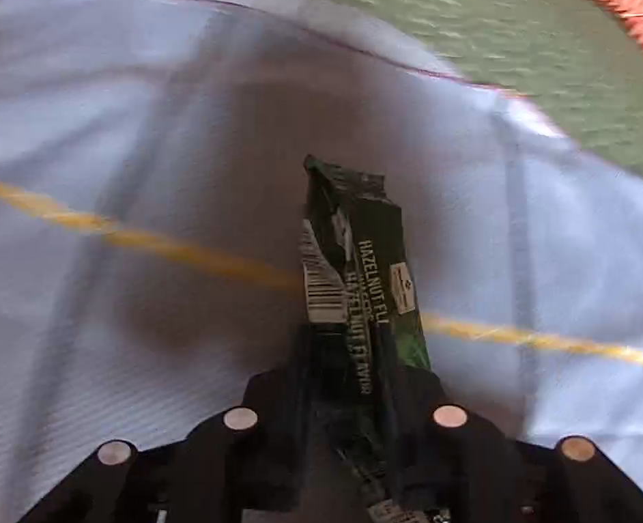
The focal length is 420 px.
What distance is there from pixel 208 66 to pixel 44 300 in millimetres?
126

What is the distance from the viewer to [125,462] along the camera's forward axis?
68 mm

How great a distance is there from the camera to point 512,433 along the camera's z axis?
0.139 m

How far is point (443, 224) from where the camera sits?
17.2cm

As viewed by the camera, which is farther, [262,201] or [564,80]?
[564,80]

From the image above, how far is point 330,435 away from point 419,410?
0.038m

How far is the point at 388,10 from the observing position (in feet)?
0.820

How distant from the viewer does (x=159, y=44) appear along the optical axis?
0.175m

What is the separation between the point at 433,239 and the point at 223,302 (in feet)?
0.285

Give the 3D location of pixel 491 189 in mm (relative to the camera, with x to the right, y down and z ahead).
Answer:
(82, -34, 190)

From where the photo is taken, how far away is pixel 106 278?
0.128m

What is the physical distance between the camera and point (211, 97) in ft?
0.557

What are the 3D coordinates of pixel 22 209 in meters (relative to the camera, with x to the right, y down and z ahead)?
(-0.112, -0.017, 0.127)

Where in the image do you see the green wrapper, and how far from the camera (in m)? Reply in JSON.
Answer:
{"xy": [352, 266], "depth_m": 0.118}

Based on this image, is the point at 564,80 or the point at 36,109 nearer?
the point at 36,109

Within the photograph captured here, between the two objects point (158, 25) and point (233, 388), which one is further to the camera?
point (158, 25)

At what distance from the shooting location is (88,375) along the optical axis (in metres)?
0.113

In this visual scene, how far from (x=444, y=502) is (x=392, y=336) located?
47mm
